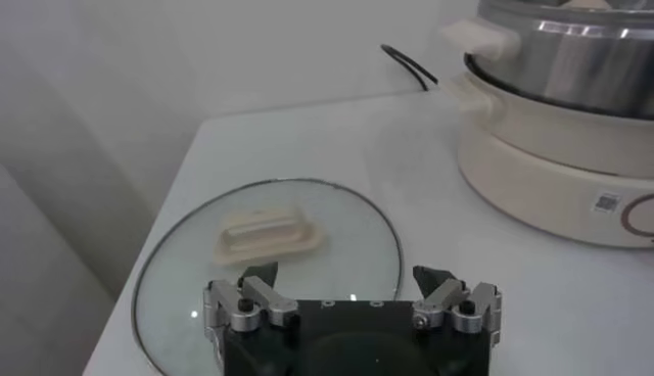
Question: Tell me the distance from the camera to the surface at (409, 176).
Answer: 47.0 cm

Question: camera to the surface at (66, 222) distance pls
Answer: 74.7 cm

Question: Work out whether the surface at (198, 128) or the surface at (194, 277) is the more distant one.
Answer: the surface at (198, 128)

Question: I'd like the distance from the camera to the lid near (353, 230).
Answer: 39.0 cm

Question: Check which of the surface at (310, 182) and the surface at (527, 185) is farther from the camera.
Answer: the surface at (310, 182)

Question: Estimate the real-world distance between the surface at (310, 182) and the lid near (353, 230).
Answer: 10.9 cm

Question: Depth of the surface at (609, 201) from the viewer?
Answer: 30.6 cm

